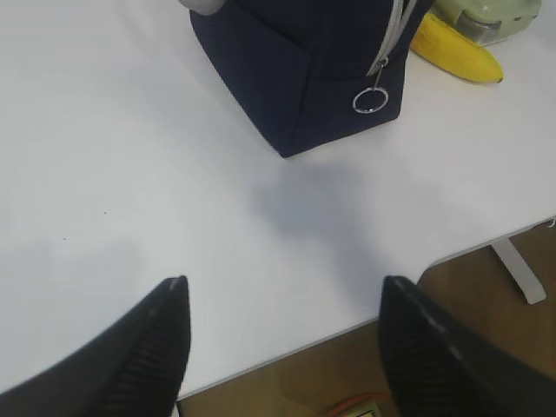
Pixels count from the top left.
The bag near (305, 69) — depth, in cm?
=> 32.5
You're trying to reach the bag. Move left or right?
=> right
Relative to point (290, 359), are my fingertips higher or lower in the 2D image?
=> higher
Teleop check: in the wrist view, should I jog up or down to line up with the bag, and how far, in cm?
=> up 4.5
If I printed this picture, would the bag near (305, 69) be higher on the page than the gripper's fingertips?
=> yes
